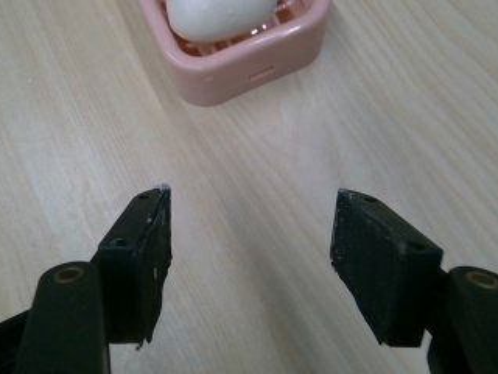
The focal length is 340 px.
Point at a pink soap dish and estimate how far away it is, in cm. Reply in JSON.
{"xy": [215, 70], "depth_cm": 15.3}
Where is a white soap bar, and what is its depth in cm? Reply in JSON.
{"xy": [206, 21], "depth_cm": 14.6}
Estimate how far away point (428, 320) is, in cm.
7.0
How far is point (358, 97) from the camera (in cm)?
17.7
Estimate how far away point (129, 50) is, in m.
0.193
